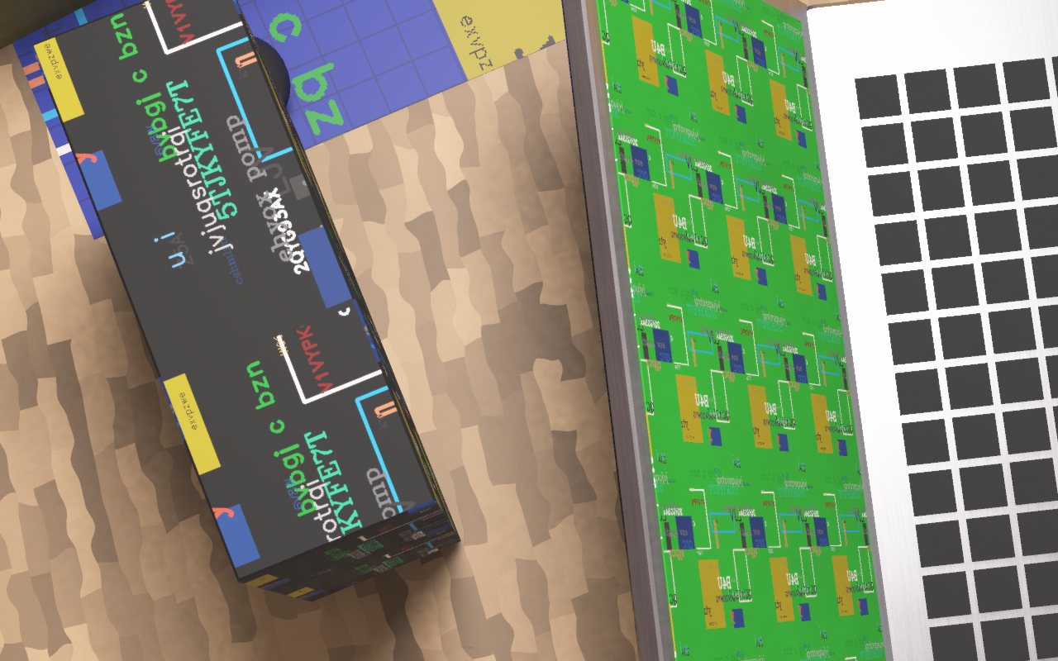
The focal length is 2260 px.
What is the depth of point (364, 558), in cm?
74.1
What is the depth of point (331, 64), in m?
0.876
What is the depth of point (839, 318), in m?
0.839
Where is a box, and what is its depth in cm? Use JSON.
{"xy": [245, 297], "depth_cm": 64.8}
